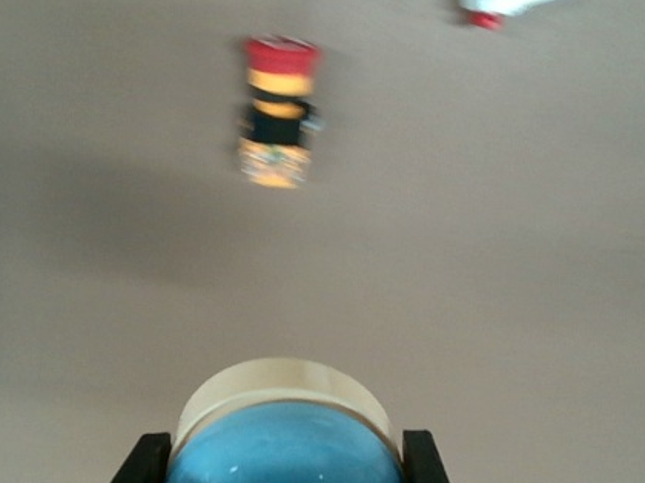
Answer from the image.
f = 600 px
### The spot at (x=119, y=433) is how far from the camera (millimetres)? Number only.
428

### From the spot at (x=364, y=379), how far is the spot at (x=119, y=433) (millimetres)? Number only.
181

### Now find how far the spot at (x=117, y=371) is from the spot at (x=631, y=183). [millimetres] Number only.
361

